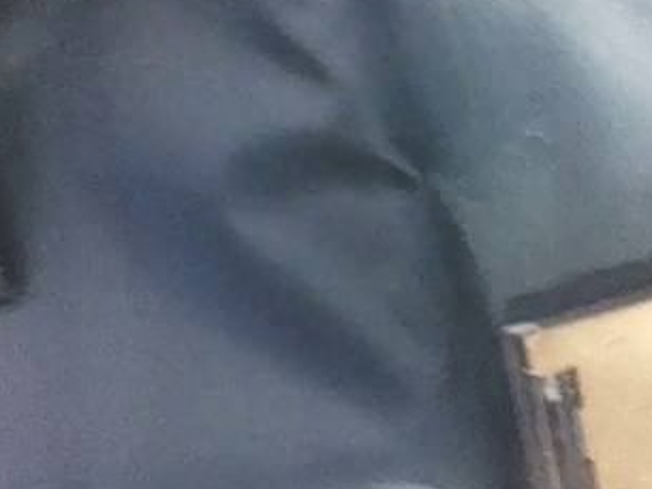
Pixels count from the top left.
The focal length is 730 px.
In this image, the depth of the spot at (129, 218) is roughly 11.0 cm.
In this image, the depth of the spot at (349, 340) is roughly 10.4 cm.
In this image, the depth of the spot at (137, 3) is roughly 10.2 cm.
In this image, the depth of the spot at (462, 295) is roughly 10.1 cm.
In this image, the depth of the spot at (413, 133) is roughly 9.8 cm.
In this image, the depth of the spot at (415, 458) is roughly 10.5 cm.
